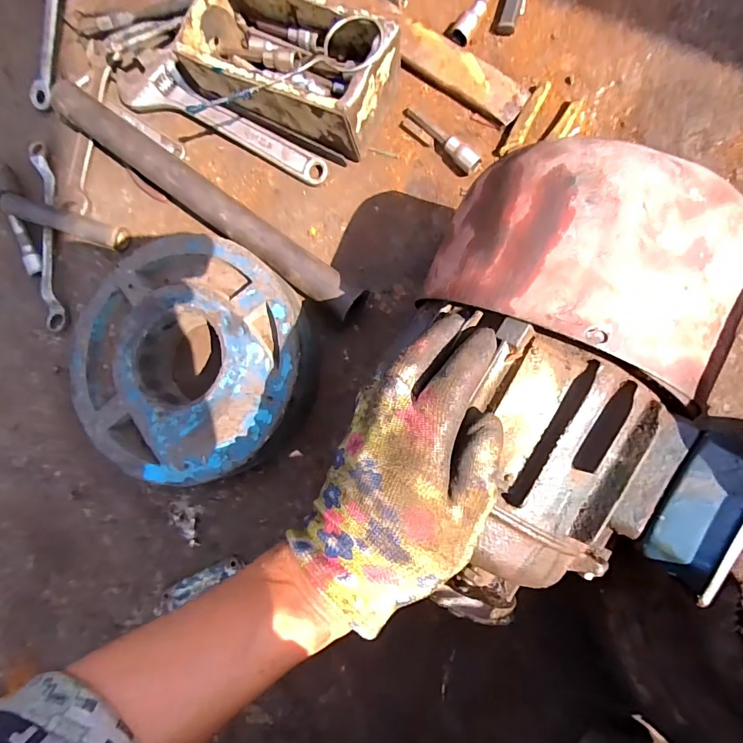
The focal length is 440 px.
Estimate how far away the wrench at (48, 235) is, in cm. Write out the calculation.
Edges: (41, 142), (56, 332)
Actual span across the line of sight ≈ 22.7 cm
Span in pixels = √((56 - 41)² + (332 - 142)²) = 191 px
Depth = focal length · actual span / span in pixels = 440 · 22.7 / 191 = 52.3 cm
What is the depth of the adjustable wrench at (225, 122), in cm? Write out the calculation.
Edges: (116, 74), (326, 163)
Actual span across the line of sight ≈ 25.5 cm
Span in pixels = √((326 - 116)² + (163 - 74)²) = 228 px
Depth = focal length · actual span / span in pixels = 440 · 25.5 / 228 = 49.2 cm
